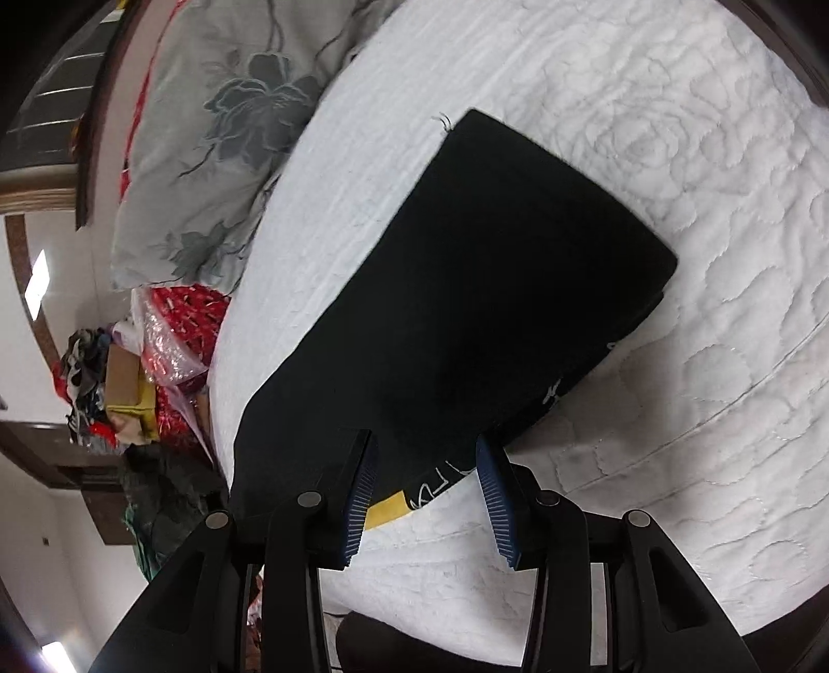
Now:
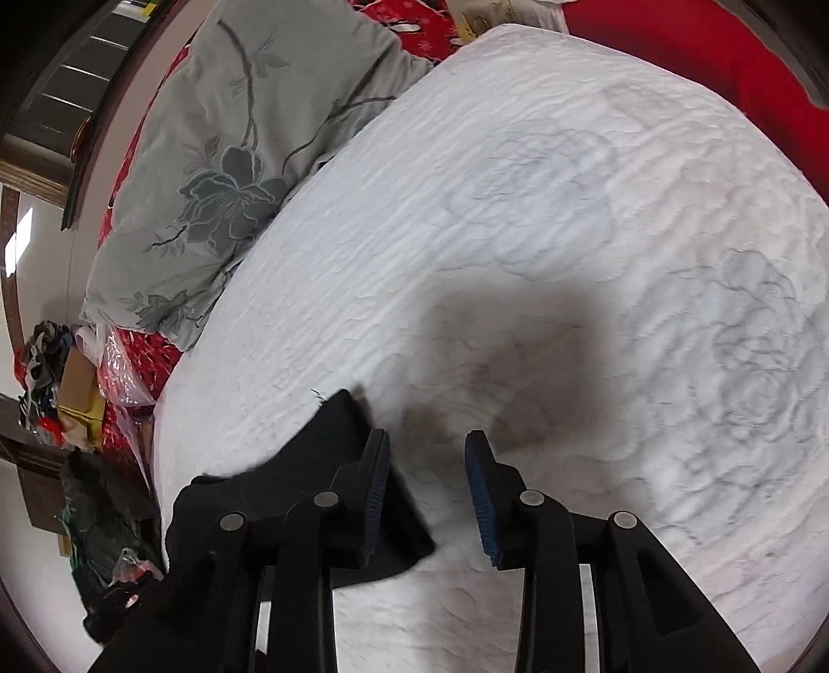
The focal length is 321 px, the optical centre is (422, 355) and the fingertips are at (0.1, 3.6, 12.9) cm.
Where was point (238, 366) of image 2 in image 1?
[298, 242]
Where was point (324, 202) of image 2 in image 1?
[372, 66]
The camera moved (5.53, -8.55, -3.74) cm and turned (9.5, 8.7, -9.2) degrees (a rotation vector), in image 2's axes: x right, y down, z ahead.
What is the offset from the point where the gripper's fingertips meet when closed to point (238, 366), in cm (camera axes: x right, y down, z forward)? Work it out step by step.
Match in image 1: (298, 242)
Lens distortion: too large to triangulate
Estimated depth ≈ 28.3 cm
Right of the camera ≈ -18.4 cm
Down from the camera ≈ 1.1 cm
From the fingertips = (right, down, depth) − fingertips = (-18.4, 1.1, 28.3) − (0.1, 3.6, 12.9) = (-18.5, -2.5, 15.4) cm
Between the fingers? no
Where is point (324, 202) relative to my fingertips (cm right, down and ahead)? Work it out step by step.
Match in image 1: (372, 66)
Lens distortion: too large to triangulate
Estimated depth ≈ 26.6 cm
Right of the camera ≈ -9.2 cm
Down from the camera ≈ -14.4 cm
From the fingertips = (right, down, depth) − fingertips = (-9.2, -14.4, 26.6) − (0.1, 3.6, 12.9) = (-9.3, -18.0, 13.7) cm
Between the fingers? no
